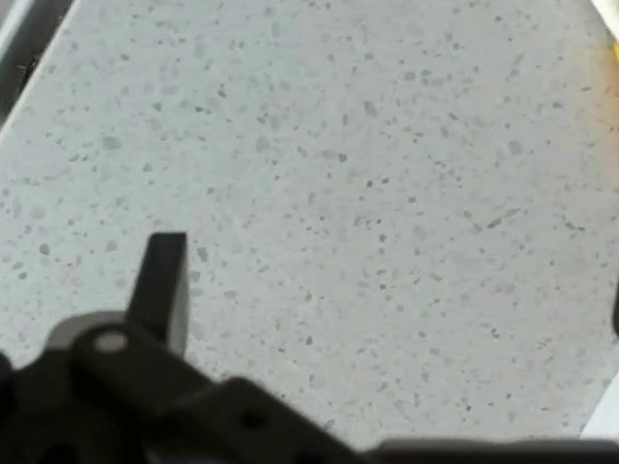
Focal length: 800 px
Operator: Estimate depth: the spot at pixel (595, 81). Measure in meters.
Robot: Approximately 0.298 m.
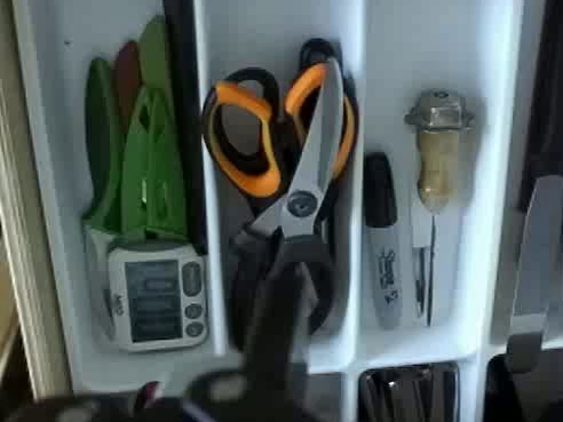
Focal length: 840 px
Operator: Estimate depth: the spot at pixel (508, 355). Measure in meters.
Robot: Approximately 0.605 m.
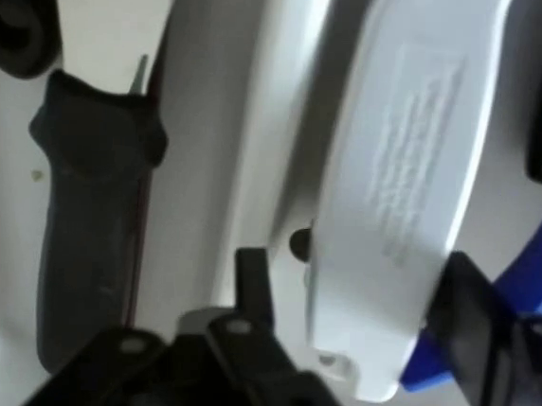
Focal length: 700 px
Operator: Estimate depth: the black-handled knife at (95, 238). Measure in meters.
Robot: Approximately 0.200 m.
